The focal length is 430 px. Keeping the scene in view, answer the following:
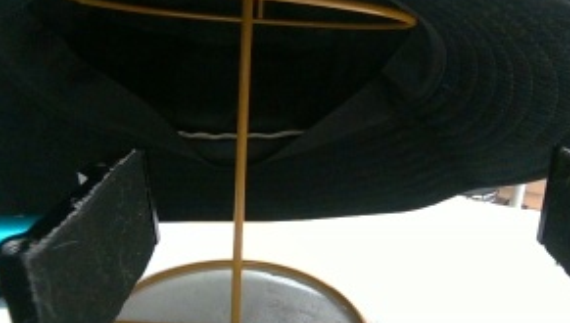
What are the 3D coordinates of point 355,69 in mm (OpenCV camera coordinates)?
(44, -57, 261)

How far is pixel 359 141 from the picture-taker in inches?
10.64

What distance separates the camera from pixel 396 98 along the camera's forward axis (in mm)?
246

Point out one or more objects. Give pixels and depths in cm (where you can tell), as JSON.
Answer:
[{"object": "hat", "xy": [259, 63]}, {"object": "stand", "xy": [239, 202], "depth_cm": 21.9}]

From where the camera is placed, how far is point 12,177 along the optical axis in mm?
205

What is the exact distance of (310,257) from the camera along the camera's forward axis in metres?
0.345

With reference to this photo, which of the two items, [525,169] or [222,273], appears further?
[222,273]

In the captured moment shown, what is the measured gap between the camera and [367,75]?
25.9 centimetres

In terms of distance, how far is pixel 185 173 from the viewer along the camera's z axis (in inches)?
10.87

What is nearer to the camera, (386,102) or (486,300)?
(386,102)

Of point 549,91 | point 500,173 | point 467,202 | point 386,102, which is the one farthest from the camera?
point 467,202

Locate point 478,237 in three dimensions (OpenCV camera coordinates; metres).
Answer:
(0.184, 0.072, 0.399)

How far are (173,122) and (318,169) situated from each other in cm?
9.7

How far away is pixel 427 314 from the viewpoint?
27.9 centimetres

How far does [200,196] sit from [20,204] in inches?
3.98

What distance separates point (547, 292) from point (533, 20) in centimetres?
29.3

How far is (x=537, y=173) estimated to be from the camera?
7.50 inches

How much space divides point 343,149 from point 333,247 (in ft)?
0.396
